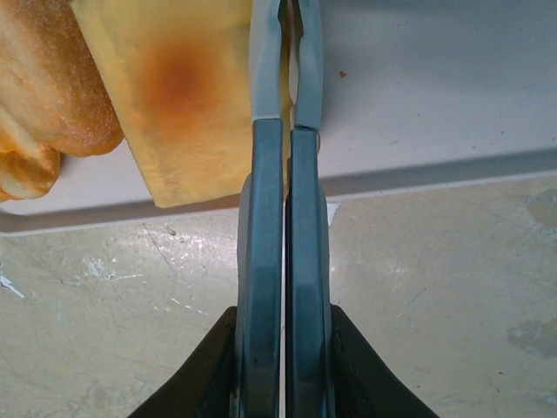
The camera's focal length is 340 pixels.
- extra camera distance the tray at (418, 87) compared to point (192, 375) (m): 0.103
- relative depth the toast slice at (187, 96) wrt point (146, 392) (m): -0.137
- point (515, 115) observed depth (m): 0.161
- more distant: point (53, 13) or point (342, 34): point (342, 34)
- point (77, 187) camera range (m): 0.207
